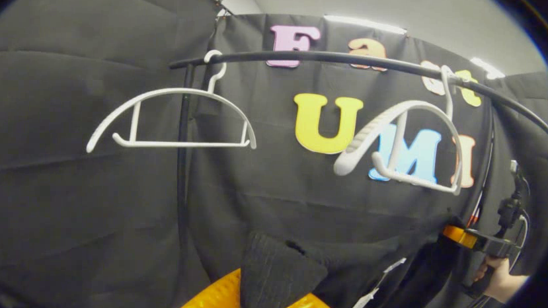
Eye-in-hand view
Now find how far the rail located at (357, 58) is from the black garment located at (277, 275). (in millimetres) Digits only.

312

Tell me the distance from the viewpoint to the black garment located at (277, 275). (in millimetres) Digits only.

101

please estimate depth for the rail located at (357, 58)
(in millimetres) Digits only.

265

Tell me how far into the scene pixel (129, 99) sits, measured from the camera. (in millimetres) Digits only.

647

